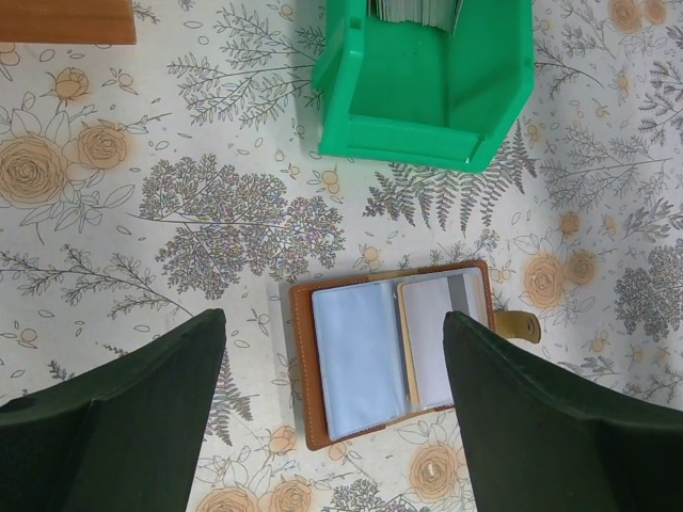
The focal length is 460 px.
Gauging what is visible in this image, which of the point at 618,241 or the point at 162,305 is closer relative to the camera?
the point at 162,305

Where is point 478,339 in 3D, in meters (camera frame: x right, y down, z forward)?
(0.034, 0.021, 0.115)

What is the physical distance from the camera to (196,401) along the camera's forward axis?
0.394 ft

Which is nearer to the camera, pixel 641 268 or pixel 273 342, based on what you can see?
pixel 273 342

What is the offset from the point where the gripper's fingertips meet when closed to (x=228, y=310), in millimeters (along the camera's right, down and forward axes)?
(-69, 14, 139)

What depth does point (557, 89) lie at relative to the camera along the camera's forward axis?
0.386 m

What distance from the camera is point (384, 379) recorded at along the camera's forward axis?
0.306 m

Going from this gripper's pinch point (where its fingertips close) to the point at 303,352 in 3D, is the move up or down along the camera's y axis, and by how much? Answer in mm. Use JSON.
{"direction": "down", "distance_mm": 39}

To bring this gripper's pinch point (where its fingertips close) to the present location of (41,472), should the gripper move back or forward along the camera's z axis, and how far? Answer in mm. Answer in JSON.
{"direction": "back", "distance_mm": 91}

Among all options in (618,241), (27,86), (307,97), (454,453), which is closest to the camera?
(27,86)

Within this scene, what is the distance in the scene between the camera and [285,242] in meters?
0.302

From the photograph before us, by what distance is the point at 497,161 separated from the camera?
362mm

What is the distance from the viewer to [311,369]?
11.17 inches

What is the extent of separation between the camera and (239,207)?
0.294 metres

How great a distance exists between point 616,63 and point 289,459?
431 mm

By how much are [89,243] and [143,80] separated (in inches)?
4.11

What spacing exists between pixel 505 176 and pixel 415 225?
0.091 metres

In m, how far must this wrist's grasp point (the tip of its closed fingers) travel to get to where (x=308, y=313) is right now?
0.140

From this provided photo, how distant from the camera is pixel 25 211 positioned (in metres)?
0.255

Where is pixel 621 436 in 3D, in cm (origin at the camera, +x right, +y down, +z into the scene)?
(3.5, 2.3, 5.7)

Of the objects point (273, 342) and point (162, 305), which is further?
point (273, 342)

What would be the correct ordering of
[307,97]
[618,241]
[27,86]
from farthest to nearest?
[618,241]
[307,97]
[27,86]

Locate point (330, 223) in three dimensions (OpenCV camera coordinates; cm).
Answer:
(-0.8, -2.2, 31.4)

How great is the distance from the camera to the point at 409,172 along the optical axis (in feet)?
1.101

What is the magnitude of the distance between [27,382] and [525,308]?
1.116 feet

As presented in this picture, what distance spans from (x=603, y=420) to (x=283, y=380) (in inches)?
9.94

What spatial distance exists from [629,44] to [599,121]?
86mm
